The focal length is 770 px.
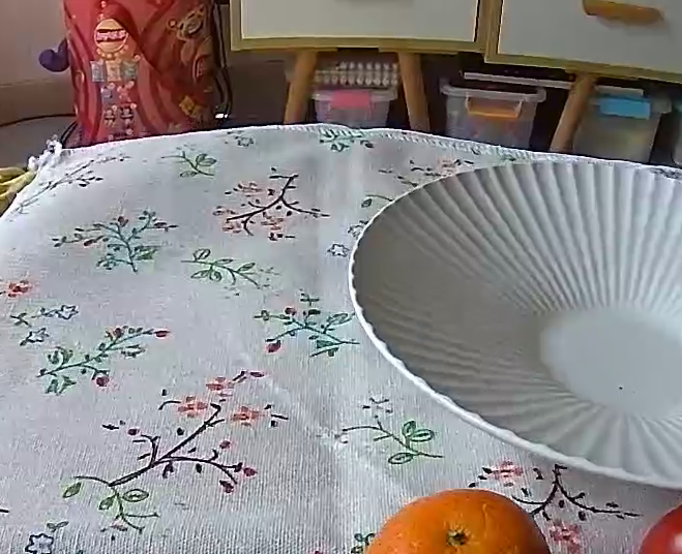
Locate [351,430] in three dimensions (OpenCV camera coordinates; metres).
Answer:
(0.003, 0.051, 0.254)

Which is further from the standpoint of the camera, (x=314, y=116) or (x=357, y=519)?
(x=314, y=116)

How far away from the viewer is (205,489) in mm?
231

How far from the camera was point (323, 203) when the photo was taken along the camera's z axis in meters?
0.389

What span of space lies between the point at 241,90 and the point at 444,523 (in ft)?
4.278

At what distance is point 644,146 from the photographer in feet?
4.136

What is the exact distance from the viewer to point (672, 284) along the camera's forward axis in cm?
31.1

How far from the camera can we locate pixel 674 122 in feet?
4.160

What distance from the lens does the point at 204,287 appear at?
0.327 meters

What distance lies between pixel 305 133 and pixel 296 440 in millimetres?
233

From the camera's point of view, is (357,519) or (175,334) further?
(175,334)

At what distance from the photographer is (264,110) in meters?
1.377

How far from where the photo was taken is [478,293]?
0.295 meters

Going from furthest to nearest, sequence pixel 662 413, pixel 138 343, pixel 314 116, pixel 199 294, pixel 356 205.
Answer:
pixel 314 116
pixel 356 205
pixel 199 294
pixel 138 343
pixel 662 413

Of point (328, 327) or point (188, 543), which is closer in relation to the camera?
point (188, 543)

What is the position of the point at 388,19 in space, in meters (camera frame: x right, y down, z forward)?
(0.061, -0.397, 1.136)

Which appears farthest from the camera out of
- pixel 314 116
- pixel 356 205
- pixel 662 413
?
pixel 314 116

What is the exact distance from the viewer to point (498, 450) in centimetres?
24.2

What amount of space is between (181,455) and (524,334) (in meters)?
0.134

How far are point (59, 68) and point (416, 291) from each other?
1.134 metres

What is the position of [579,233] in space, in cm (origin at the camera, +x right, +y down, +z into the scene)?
(10.4, -2.1, 33.0)

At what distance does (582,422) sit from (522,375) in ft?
0.109

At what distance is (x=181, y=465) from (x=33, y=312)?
4.51 inches
